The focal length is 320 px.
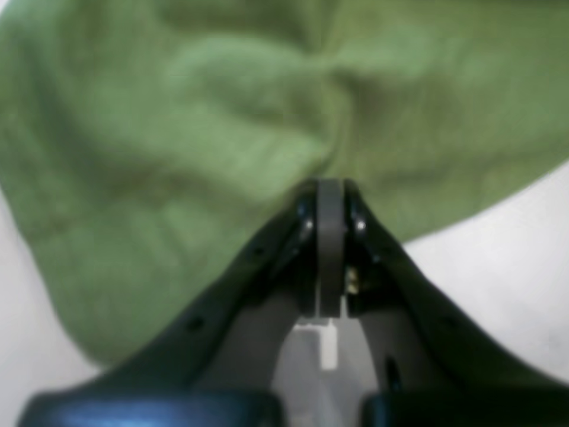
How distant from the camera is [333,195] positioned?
103 millimetres

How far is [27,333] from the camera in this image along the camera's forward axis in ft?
0.35

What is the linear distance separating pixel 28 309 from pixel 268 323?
80mm

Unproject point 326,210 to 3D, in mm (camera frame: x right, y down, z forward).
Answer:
(13, -1, 98)

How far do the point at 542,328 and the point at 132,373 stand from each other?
5.61 inches

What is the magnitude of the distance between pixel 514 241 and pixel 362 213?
0.08 meters

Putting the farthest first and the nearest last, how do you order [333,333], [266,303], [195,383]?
[333,333] → [266,303] → [195,383]

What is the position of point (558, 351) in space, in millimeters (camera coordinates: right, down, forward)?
(110, 55, 114)

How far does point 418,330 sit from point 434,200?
0.262ft

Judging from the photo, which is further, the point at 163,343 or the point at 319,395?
the point at 319,395

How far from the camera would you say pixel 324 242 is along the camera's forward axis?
3.71 inches

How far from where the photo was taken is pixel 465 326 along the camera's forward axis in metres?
0.06

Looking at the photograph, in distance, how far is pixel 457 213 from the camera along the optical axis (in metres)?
0.12

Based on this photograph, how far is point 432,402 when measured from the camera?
0.119 ft

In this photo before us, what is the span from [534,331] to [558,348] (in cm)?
1.2

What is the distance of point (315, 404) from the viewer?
0.334 feet

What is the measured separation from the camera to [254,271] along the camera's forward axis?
0.08 meters

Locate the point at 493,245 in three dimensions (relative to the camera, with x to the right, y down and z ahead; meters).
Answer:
(0.084, 0.013, 0.120)

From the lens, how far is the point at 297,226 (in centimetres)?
9.2

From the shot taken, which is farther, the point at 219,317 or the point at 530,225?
the point at 530,225

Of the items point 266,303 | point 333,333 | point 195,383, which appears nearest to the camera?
point 195,383

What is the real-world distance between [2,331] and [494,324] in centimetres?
16.6

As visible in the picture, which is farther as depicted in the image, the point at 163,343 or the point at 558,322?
the point at 558,322
